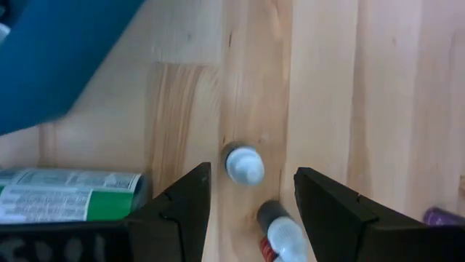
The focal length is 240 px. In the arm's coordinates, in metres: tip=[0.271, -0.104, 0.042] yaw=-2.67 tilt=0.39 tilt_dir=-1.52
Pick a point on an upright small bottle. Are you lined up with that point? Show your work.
Upright small bottle: at (243, 164)
Going straight down, the gripper lands at: (249, 169)
Gap right in the picture ≈ -0.003 m
Gap up in the picture ≈ 0.003 m
Picture right, in the arm's axes = (cos(yaw), sin(yaw)) = (cos(-2.67), sin(-2.67)) = (-0.891, -0.454)
Picture up, in the arm's axes = (-sin(yaw), cos(yaw)) = (0.454, -0.891)
Move = gap right × picture right + gap up × picture up = -0.003 × (-0.891, -0.454) + 0.003 × (0.454, -0.891) = (0.004, -0.001) m
Goal = tip + move = (0.271, -0.104) + (0.004, -0.001) = (0.275, -0.105) m
Length of the move = √(0.004² + (-0.001)²) = 0.004 m
Lined up (within 0.02 m)? 0.004 < 0.02, so yes
